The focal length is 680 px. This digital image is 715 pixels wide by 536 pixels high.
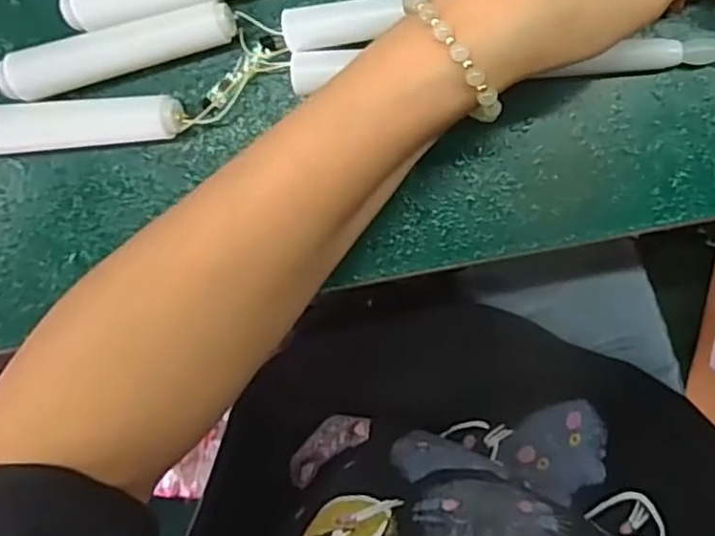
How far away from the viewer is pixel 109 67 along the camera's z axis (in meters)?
0.278

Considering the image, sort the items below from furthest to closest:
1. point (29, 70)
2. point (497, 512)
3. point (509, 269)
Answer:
point (509, 269), point (497, 512), point (29, 70)

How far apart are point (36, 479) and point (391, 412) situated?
31.1 centimetres

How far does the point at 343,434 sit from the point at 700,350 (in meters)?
0.753

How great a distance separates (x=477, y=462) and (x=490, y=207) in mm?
141

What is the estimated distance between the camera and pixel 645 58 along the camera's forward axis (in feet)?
0.785

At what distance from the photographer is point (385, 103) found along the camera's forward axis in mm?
199

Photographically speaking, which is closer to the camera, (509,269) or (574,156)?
(574,156)

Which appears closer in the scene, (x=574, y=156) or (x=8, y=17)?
(x=574, y=156)

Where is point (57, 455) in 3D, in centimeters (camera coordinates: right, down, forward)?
(-8.7, 5.3, 23.6)

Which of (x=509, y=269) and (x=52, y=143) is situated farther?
(x=509, y=269)

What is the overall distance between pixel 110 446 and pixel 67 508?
0.019 meters

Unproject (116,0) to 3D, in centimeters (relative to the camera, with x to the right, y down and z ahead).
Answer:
(-9.2, -10.5, 26.9)

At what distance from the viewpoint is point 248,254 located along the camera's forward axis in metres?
0.221

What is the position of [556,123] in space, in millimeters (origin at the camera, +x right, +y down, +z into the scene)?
(80, -58, 258)

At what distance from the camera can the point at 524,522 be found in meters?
0.302

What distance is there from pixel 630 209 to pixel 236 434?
12.30 inches

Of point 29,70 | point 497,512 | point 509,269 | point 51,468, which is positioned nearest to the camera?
point 51,468

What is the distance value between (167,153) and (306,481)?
0.207 meters

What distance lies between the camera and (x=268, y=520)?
366mm

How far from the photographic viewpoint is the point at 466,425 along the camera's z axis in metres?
0.433

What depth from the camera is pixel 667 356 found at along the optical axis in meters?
0.469

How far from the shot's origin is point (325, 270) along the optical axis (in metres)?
0.248
